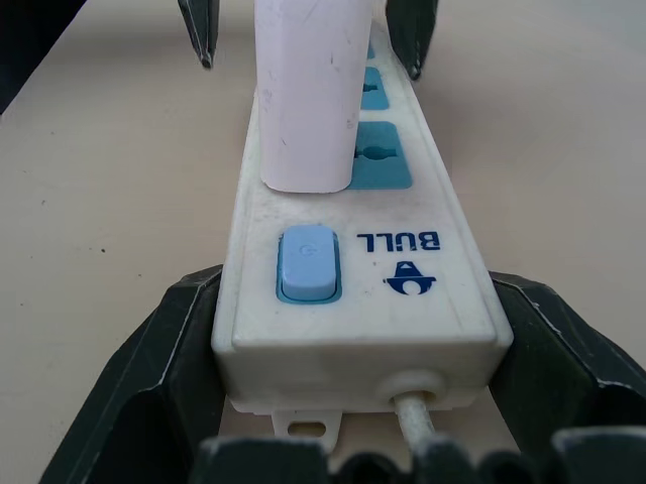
How far is point [226, 280] away from point [295, 62], in mm? Answer: 45
How far is point [29, 309] from me, looking through this camera, in mm? Answer: 112
Depth of point [122, 255] from the viewer, in mm? Answer: 129
how far between point [29, 309] and point [443, 321]
Report lengths in mm. Answer: 113
Camera distance of point [443, 321], in mm? Answer: 72
Looking at this photo, what's the depth of point [392, 304], in mm? Answer: 75
How far back from the lens is point [295, 62], in mm? Answer: 77
What's the depth of point [201, 367] in this frame, in mm? Answer: 68
